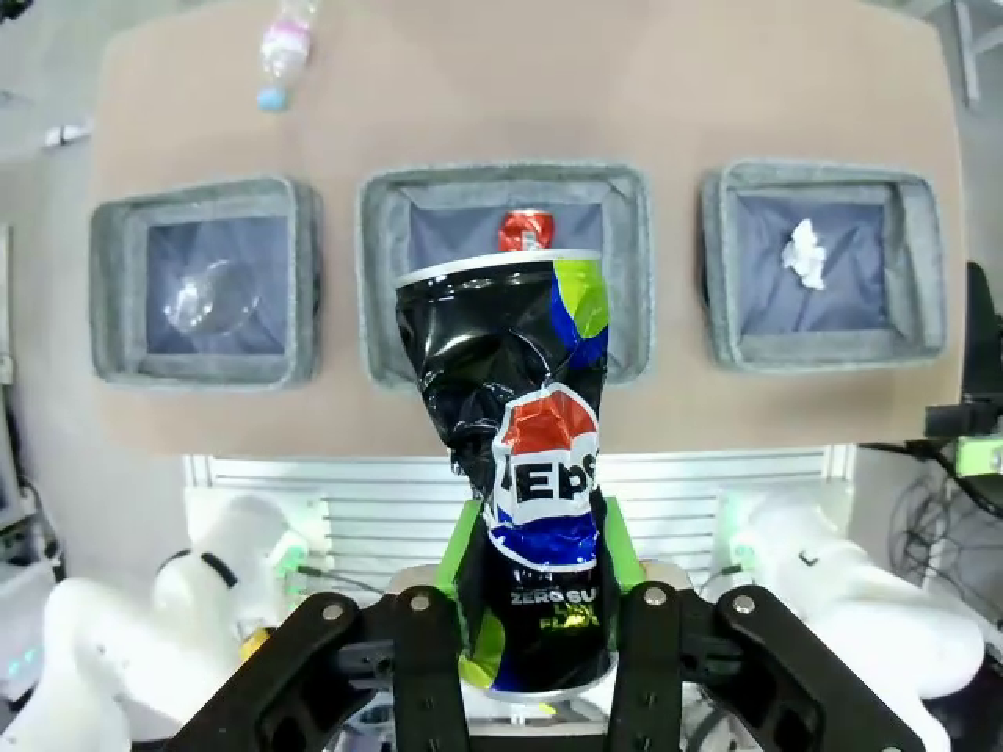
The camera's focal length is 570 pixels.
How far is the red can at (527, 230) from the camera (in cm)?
57.0
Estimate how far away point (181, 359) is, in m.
0.621
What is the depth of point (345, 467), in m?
0.796
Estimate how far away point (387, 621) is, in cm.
10.6
